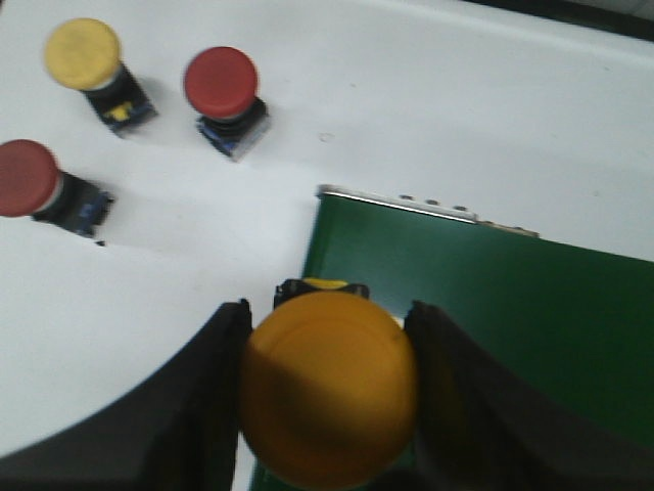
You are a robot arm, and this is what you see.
> If the yellow button at pixel [83, 48] is towed to the right on screen, is it being pulled toward the red button at pixel [221, 82]?
yes
> If the yellow button at pixel [83, 48] were shoved to the left across the picture, would it head toward the edge or the middle?
the edge
